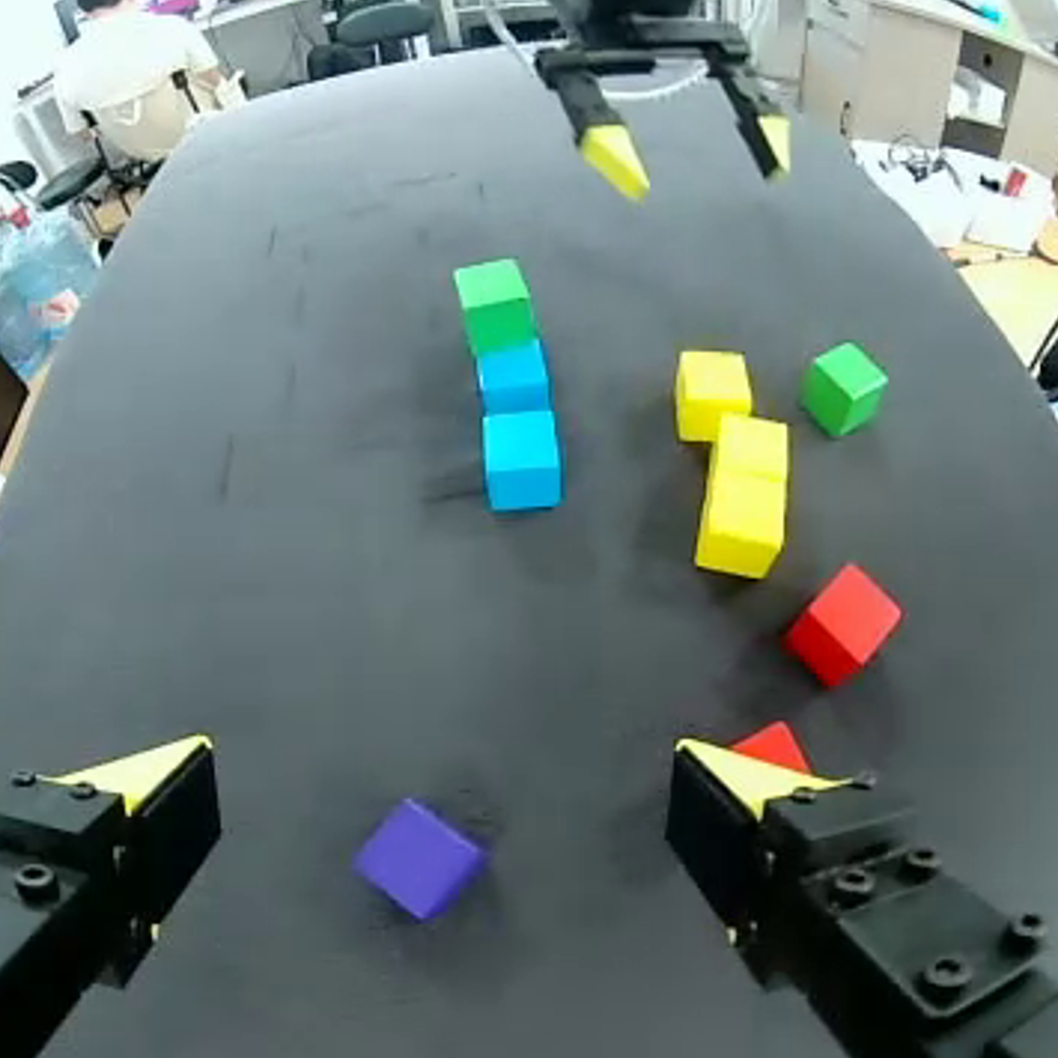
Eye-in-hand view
**How far off is the red cube @ (x=850, y=618) from the green cube @ (x=844, y=385)?**
I get 11.8 centimetres.

**Not the length, the width: how wide is the blue cube @ (x=520, y=439)?**
Roughly 3.0 centimetres.

**For this image, determine the depth of the purple cube @ (x=415, y=856).**
18.0 centimetres from the camera.

**How far is the blue cube @ (x=520, y=439) to the yellow cube @ (x=713, y=379)?**
About 9.4 centimetres, straight-line.

